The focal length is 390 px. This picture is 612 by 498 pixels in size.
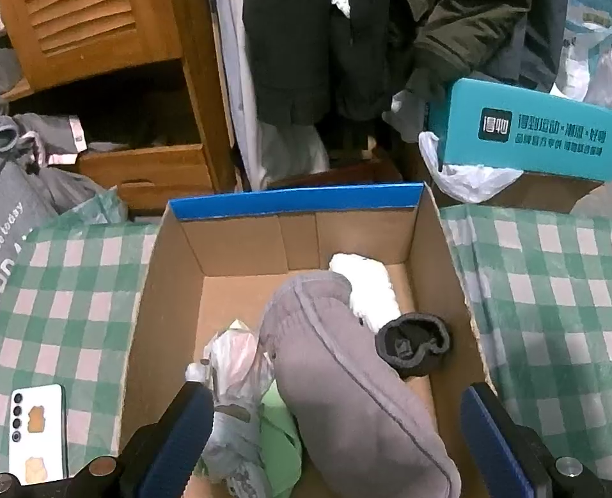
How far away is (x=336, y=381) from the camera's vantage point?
0.262 m

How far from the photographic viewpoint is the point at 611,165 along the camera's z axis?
533 mm

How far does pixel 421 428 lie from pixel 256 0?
0.560m

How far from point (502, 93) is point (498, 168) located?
0.404 ft

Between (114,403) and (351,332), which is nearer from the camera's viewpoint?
(351,332)

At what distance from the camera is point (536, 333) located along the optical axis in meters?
0.333

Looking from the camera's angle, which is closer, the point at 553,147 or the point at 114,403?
the point at 114,403

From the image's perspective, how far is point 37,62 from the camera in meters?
0.605

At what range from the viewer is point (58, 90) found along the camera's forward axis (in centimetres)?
79.2

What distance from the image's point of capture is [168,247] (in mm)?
322

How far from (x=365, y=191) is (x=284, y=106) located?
1.041 ft

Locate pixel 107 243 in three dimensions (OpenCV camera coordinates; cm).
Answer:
(-24.5, -1.0, 44.0)

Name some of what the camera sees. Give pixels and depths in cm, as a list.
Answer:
- green checked tablecloth (591, 336): 33.2 cm
- grey slipper (355, 401): 25.0 cm
- blue-rimmed cardboard box (297, 199): 32.7 cm
- pale patterned cloth (235, 382): 26.7 cm
- white phone (36, 433): 29.8 cm
- green cloth (280, 449): 27.5 cm

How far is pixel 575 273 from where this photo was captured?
14.85 inches

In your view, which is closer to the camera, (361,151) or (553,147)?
(553,147)

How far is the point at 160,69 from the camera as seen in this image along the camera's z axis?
0.928 meters

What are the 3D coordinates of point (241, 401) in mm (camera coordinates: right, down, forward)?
(-48, 108, 263)

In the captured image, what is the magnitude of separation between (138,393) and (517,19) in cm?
61.6
